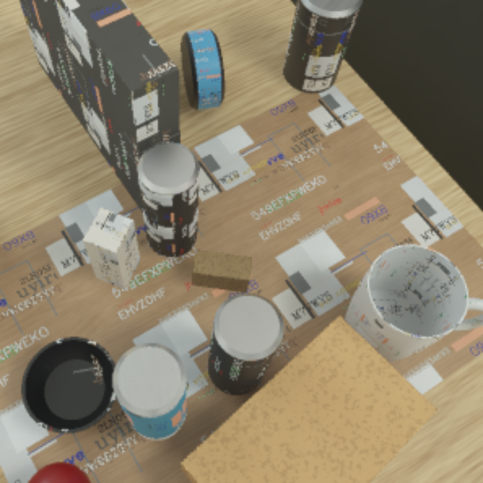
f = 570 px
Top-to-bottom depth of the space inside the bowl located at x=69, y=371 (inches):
1
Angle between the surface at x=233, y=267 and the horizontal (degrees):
1
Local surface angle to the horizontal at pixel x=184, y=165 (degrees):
1
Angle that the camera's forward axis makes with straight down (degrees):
27
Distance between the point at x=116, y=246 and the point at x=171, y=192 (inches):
3
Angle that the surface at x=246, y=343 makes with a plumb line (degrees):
89
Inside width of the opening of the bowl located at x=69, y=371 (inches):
3
